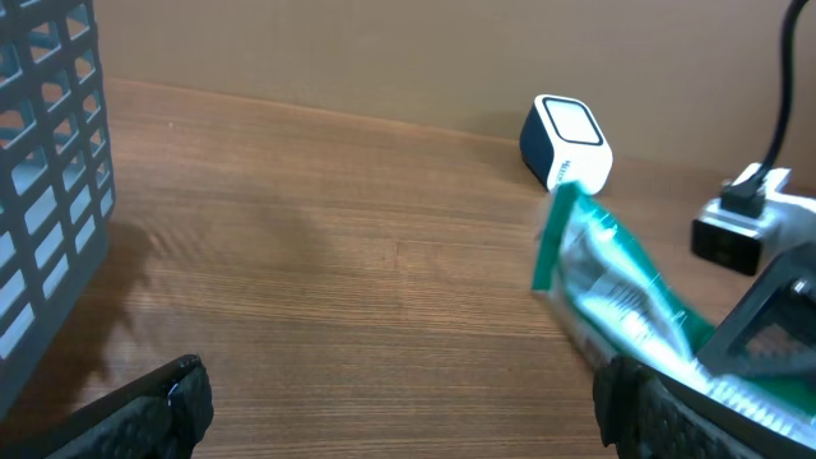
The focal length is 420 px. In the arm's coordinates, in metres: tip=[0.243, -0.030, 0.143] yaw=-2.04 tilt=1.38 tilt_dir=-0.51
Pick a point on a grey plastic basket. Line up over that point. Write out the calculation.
Grey plastic basket: pixel (58, 195)
Going straight down, the gripper lands: below the image
Offset right in the image ≈ -0.184 m
Offset up in the image ≈ 0.138 m
Image right, in the arm's axes = (cos(yaw), sin(yaw)) = (cos(-2.04), sin(-2.04)) = (-0.452, -0.892)
Image up, in the arm's axes = (-sin(yaw), cos(yaw)) = (0.892, -0.452)
Move = offset right × image right + offset up × image up = -0.184 × (-0.452, -0.892) + 0.138 × (0.892, -0.452) = (0.206, 0.102) m
New position = tip + move = (0.243, -0.030) + (0.206, 0.102) = (0.449, 0.072) m
Length of the move = √(0.206² + 0.102²) = 0.230 m
Lined up before moving (within 0.02 m)? 0.230 ≥ 0.02, so no
